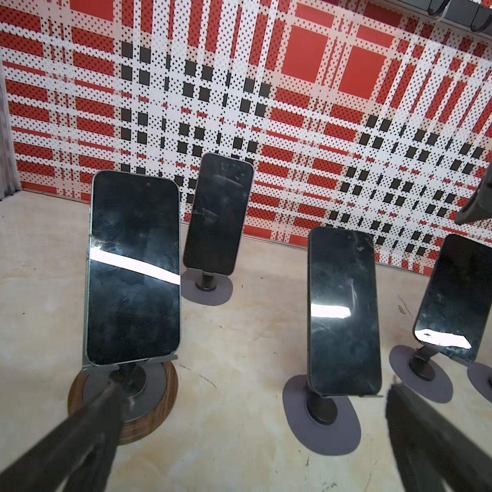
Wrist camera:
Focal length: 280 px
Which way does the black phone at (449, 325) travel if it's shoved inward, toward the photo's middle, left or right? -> Left
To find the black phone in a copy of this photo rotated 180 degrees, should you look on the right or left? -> Left
